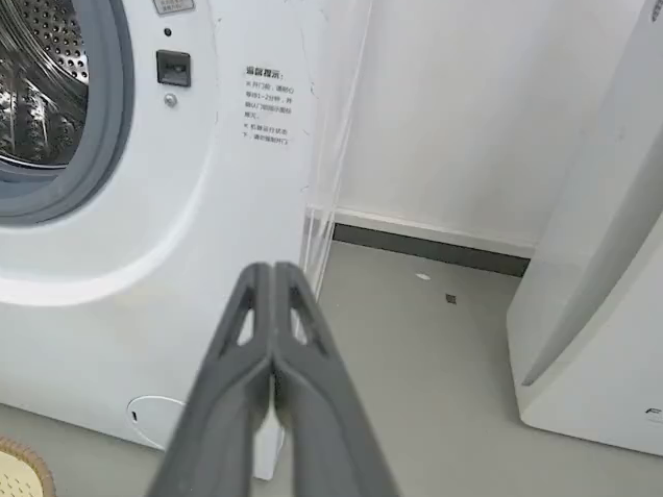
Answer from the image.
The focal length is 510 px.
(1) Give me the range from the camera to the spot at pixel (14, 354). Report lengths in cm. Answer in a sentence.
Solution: Looking through the camera, the spot at pixel (14, 354) is about 52.0 cm away.
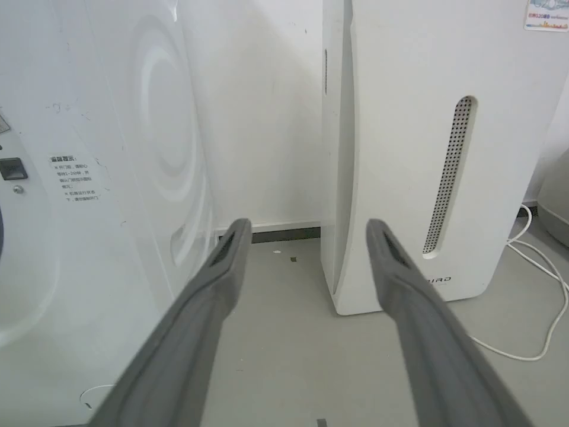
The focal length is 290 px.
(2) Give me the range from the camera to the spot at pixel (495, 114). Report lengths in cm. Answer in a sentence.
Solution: Looking through the camera, the spot at pixel (495, 114) is about 44.3 cm away.
